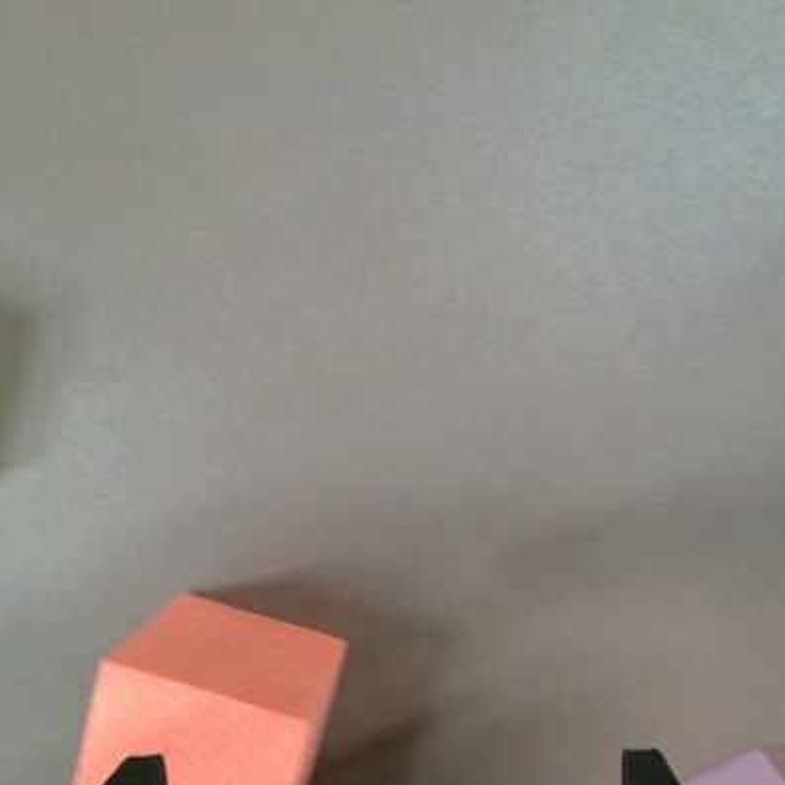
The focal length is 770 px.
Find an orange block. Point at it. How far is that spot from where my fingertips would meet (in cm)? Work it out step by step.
Where the fingertips would meet: pixel (398, 762), depth ≈ 16.4 cm
Orange block: pixel (220, 688), depth ≈ 21.2 cm
Forward = object depth - fingertip depth = 21.2 - 16.4 = 4.8 cm
Right of the fingertips ≈ -5.2 cm
Down from the fingertips ≈ -0.3 cm
Straight-line distance = sqrt(forward^2 + right^2 + down^2) = sqrt(4.8^2 + (-5.2)^2 + (-0.3)^2) = 7.1 cm
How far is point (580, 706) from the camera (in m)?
0.265
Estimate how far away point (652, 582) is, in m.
0.257
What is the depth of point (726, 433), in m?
0.249
